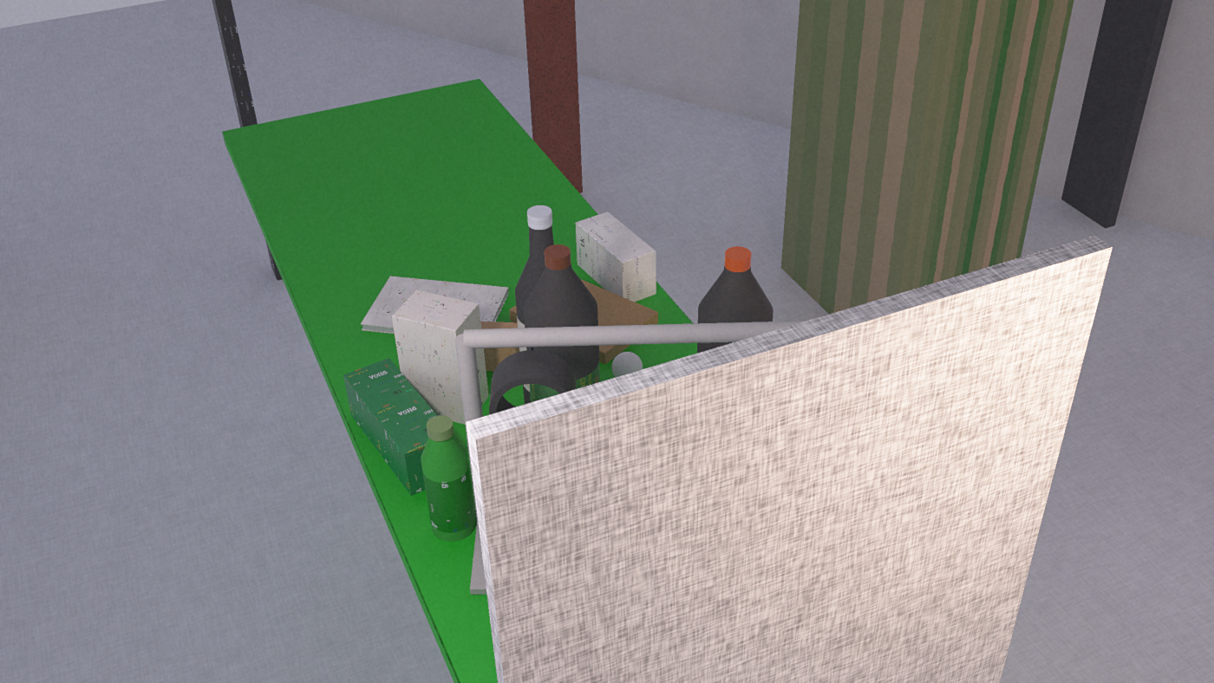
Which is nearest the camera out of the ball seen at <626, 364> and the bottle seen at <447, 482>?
the bottle

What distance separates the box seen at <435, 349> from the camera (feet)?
5.2 feet

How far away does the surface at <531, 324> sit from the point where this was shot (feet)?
4.7 feet

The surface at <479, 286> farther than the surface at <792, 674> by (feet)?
2.5 feet

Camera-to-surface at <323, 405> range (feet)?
10.3 feet

